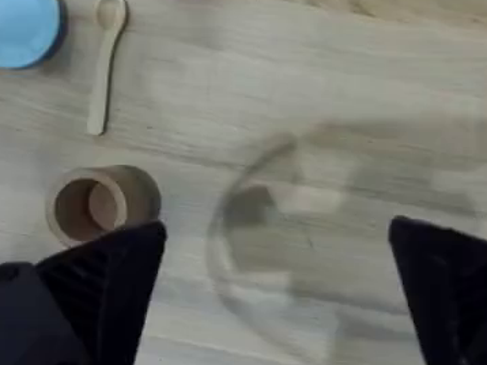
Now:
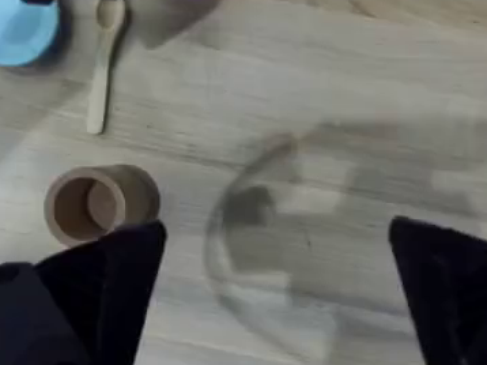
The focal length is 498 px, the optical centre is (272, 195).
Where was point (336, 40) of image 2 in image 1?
[336, 39]
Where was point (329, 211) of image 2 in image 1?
[330, 211]
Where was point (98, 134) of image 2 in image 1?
[99, 135]
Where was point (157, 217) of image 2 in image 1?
[157, 217]
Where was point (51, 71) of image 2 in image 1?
[51, 72]
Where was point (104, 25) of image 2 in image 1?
[104, 26]
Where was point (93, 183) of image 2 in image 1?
[93, 184]
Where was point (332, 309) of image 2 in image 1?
[334, 309]
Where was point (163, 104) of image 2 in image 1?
[164, 104]
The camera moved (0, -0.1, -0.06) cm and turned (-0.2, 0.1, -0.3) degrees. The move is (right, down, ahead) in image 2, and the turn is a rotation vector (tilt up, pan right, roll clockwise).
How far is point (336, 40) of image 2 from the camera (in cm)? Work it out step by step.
Same point in image 1: (336, 39)
Lens distortion: small
With the camera's turn undone = (336, 39) rotated by (0.2, -0.1, 0.3) degrees = (336, 37)
Parallax in y = 37 − 40 = -3 px, too small to triangulate
Estimated depth ≈ 38.2 cm
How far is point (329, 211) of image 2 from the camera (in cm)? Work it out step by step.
Same point in image 1: (330, 211)
Lens distortion: small
With the camera's turn undone = (330, 211) rotated by (0.2, -0.1, 0.3) degrees = (329, 210)
Parallax in y = 210 − 211 = -1 px, too small to triangulate
Estimated depth ≈ 39.3 cm
